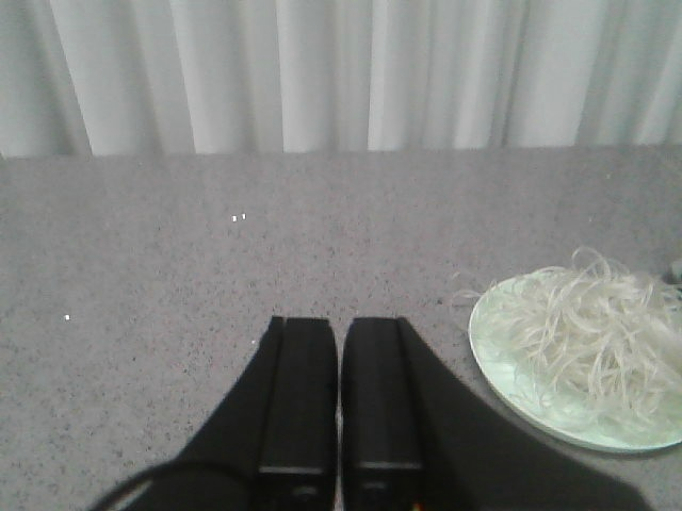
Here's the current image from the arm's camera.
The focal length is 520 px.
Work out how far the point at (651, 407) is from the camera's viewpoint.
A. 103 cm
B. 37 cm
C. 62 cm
B

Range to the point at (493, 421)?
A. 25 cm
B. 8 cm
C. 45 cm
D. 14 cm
B

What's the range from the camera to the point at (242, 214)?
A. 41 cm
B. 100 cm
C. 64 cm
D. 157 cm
C

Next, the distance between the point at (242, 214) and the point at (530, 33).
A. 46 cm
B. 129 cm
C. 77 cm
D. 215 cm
A

